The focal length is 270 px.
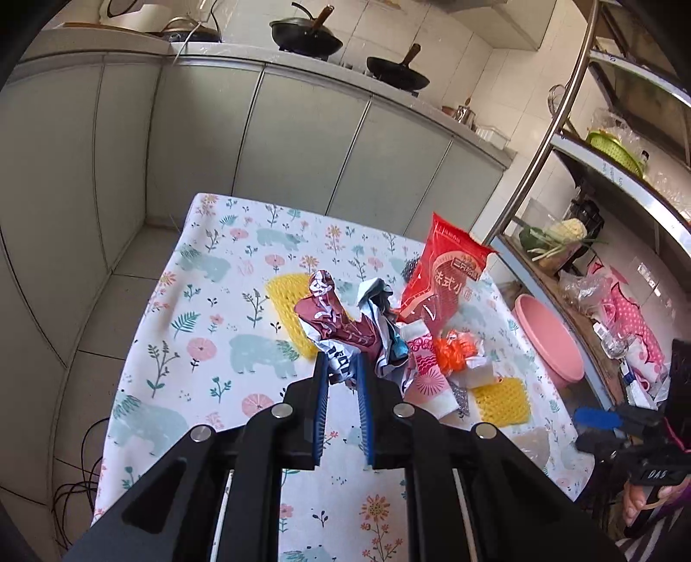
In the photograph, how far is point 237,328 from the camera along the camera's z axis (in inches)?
8.10

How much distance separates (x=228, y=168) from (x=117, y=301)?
0.606 m

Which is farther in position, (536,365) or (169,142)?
(169,142)

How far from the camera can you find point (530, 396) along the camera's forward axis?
26.9 centimetres

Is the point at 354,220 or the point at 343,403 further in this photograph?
the point at 354,220

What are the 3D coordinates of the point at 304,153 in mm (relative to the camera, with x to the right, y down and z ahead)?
(-144, -512, 869)

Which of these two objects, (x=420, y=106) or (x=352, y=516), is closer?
(x=352, y=516)

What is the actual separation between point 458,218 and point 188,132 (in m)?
1.251

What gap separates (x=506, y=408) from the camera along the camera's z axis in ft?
0.728

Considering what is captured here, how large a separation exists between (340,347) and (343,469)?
0.096 metres

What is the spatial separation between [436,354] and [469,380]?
0.152 ft

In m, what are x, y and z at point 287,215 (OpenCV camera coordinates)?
(-0.078, -0.109, 0.351)

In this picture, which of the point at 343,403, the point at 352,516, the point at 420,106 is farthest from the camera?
the point at 420,106

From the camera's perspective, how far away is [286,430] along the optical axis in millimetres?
71

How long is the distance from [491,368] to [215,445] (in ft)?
0.791

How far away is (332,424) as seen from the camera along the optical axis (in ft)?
0.572

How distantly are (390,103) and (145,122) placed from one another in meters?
0.877

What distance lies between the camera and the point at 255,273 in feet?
0.857

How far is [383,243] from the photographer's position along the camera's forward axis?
396 mm

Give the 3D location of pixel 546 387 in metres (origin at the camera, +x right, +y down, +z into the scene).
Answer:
(0.294, 0.135, 0.286)

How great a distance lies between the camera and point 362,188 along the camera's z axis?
1.023 meters

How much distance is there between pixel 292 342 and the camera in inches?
8.52

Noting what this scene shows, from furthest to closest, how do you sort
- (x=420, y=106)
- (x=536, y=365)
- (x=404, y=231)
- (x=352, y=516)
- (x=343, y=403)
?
(x=404, y=231), (x=420, y=106), (x=536, y=365), (x=343, y=403), (x=352, y=516)
